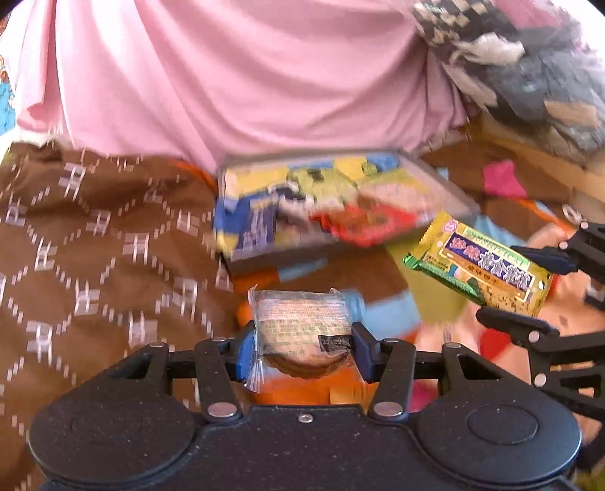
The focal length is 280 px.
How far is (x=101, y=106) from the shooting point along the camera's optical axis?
32.5 centimetres

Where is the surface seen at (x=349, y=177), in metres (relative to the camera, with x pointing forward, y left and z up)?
(0.480, -0.078, 0.146)

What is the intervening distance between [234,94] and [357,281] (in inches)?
14.76

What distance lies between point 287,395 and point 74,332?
0.197m

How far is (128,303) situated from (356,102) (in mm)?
514

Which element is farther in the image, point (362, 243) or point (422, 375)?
point (362, 243)

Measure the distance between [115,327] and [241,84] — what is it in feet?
1.413

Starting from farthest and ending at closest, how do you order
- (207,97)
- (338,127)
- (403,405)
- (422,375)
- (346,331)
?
(338,127) > (207,97) > (346,331) > (422,375) > (403,405)

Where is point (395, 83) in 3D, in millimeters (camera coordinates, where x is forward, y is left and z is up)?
(513, -200, 392)

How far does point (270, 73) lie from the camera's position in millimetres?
421

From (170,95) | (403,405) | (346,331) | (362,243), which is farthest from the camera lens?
(170,95)

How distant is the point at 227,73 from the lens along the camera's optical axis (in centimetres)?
40.0

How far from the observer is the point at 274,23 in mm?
386

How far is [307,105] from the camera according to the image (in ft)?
1.531

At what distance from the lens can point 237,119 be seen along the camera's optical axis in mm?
432

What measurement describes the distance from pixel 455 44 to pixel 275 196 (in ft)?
1.475

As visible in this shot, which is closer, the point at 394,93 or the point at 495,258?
the point at 495,258

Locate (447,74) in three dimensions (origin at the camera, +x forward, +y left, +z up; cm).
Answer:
(52.3, -35.1, 45.9)

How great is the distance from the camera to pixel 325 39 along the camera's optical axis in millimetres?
440

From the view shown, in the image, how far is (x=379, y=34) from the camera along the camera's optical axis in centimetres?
46.1

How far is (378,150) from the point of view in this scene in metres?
0.521

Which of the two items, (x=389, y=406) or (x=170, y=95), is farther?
(x=170, y=95)

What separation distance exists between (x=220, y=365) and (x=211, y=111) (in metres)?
0.456
